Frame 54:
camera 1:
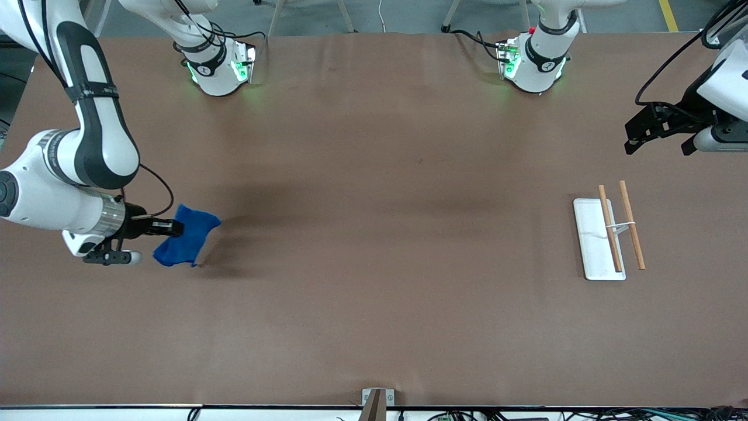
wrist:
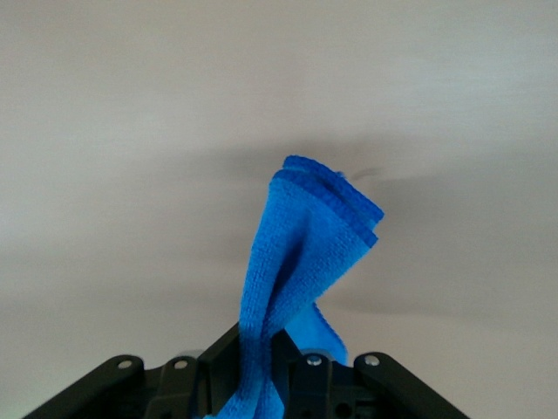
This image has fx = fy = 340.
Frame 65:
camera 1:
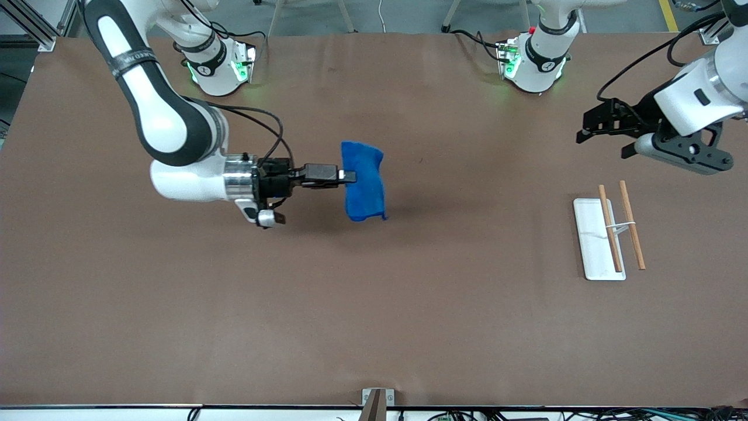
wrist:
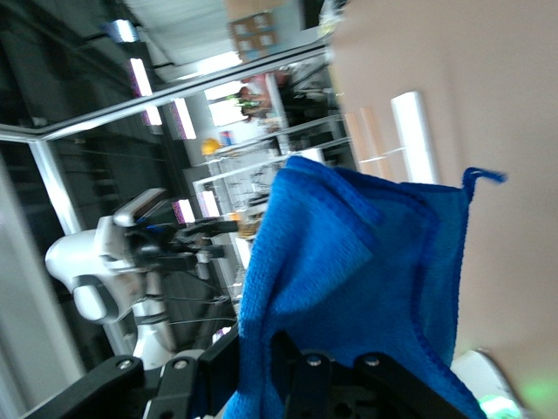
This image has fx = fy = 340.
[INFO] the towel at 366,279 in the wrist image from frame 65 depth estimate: 13.7 cm
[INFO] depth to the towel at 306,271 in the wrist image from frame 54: 14.1 cm
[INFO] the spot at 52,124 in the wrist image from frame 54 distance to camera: 39.4 cm
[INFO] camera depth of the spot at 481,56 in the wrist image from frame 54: 25.2 cm
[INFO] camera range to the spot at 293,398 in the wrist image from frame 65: 9.0 cm
